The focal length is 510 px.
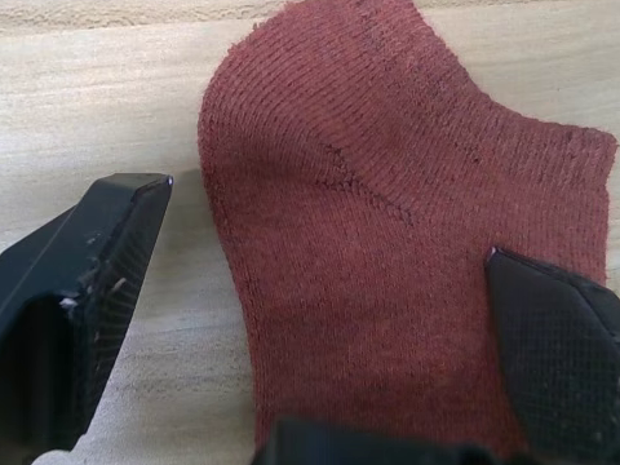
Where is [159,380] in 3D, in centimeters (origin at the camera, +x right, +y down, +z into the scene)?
(-3.0, 2.9, 10.2)

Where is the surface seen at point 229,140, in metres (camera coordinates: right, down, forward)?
(-0.017, -0.020, 0.107)

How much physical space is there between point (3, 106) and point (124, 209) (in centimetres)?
6.3

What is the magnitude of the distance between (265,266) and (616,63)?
109 millimetres

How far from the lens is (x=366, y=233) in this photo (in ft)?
0.35

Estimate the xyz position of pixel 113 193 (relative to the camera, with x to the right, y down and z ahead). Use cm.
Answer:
(-3.0, -0.6, 7.6)

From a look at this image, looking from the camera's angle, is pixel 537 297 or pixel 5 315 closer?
pixel 5 315

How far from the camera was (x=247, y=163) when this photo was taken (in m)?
0.11

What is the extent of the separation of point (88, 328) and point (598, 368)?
0.07m

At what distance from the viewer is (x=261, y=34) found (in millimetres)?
114

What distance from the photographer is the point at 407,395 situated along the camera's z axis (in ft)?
0.33

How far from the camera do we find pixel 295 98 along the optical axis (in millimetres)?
109

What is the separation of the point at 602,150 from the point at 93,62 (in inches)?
4.87

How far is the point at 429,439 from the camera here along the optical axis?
9.3cm

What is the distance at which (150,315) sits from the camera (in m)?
0.10

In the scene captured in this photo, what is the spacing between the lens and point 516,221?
4.49 inches

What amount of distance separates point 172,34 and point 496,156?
8.2 centimetres

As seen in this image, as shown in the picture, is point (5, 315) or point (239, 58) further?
point (239, 58)

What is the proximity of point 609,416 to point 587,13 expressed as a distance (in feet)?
0.37

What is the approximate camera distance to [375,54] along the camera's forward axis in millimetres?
117

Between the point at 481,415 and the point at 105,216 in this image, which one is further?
the point at 481,415
